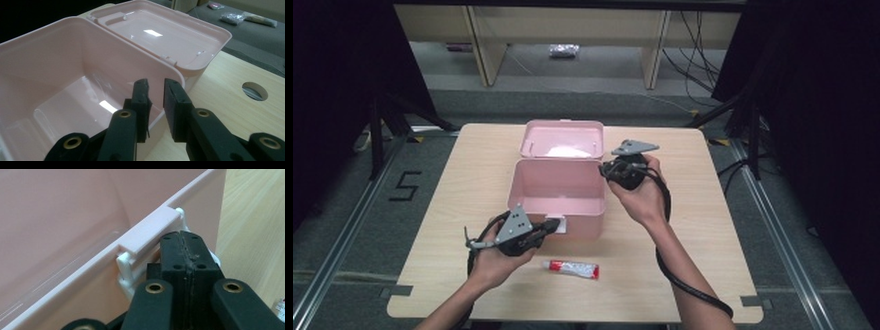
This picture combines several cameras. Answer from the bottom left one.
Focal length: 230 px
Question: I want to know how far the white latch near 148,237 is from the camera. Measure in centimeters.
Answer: 8.3

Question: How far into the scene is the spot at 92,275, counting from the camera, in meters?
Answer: 0.076

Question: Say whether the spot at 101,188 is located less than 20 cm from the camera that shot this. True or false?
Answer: False.

